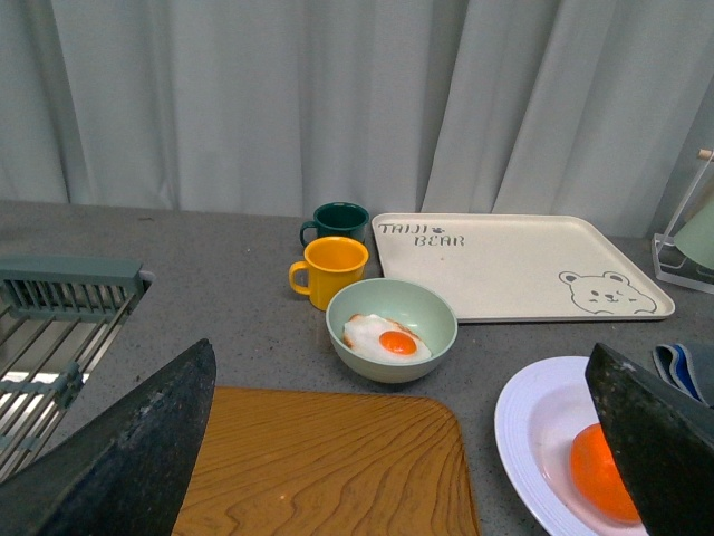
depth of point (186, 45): 60.2 cm.
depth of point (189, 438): 8.7 cm.
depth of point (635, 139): 66.7 cm.
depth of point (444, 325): 46.8 cm.
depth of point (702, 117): 65.8 cm.
